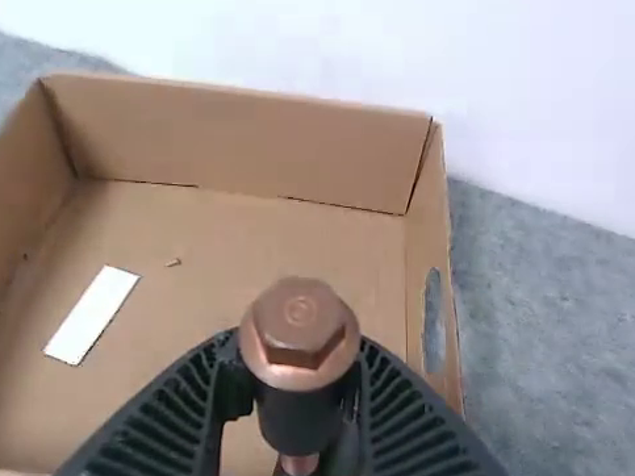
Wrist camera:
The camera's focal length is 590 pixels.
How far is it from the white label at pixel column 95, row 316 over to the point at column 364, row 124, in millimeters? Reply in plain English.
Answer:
That's roughly 155 mm.
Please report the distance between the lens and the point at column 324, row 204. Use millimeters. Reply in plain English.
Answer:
Somewhere near 333 mm.
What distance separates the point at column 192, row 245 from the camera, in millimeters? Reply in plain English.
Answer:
About 306 mm.
